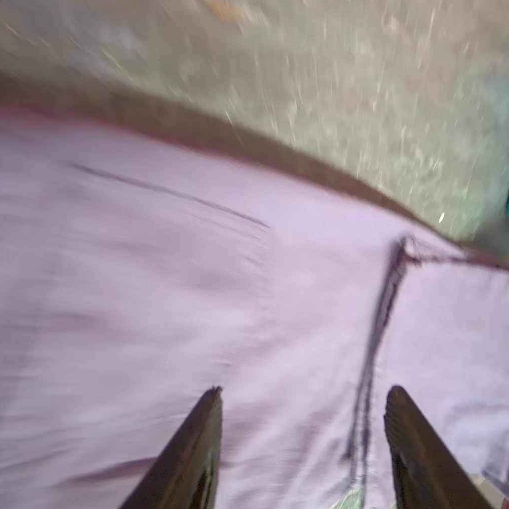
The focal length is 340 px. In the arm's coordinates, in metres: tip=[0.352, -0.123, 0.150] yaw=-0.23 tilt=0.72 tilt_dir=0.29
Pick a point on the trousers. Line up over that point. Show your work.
Trousers: pixel (88, 305)
Going straight down, the gripper lands at: (168, 286)
Gap right in the image ≈ -0.039 m
Gap up in the image ≈ -0.002 m
Image right, in the arm's axes = (cos(yaw), sin(yaw)) = (cos(-0.23), sin(-0.23)) = (0.974, -0.228)
Image up, in the arm's axes = (-sin(yaw), cos(yaw)) = (0.228, 0.974)
Move = gap right * image right + gap up * image up = -0.039 * (0.974, -0.228) + (-0.002) * (0.228, 0.974) = (-0.038, 0.007) m
Goal = tip + move = (0.352, -0.123) + (-0.038, 0.007) = (0.314, -0.116) m
Distance to move = sqrt((-0.038)^2 + 0.007^2) = 0.039 m
Lined up before moving (within 0.02 m)? 0.039 >= 0.02, so no
